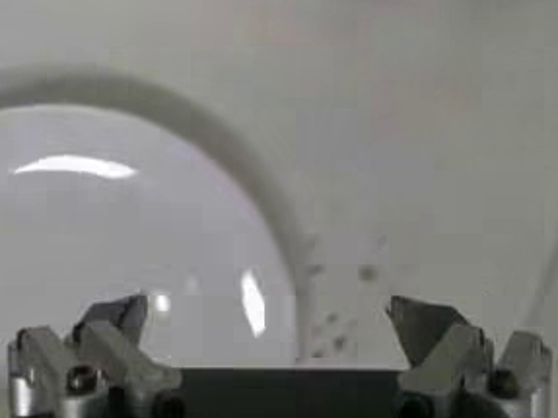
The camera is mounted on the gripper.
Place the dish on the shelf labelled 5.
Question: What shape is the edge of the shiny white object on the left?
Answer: Its edge is curved, like part of a circle.

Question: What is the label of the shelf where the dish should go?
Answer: The dish should go on the shelf labelled 5.

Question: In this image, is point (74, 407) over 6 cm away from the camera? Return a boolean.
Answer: True

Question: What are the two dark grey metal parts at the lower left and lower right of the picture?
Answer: Your gripper's fingers

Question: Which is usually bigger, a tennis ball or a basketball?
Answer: A basketball is bigger than a tennis ball.

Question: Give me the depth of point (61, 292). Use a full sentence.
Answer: The camera is separated from point (61, 292) by 42.4 cm.

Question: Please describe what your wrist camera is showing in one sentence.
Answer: A glossy white, rounded dish sits on a pale surface with some small dark specks beside it, and two dark gripper fingers reach in from the bottom of the view.

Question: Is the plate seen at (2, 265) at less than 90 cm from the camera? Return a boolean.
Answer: True

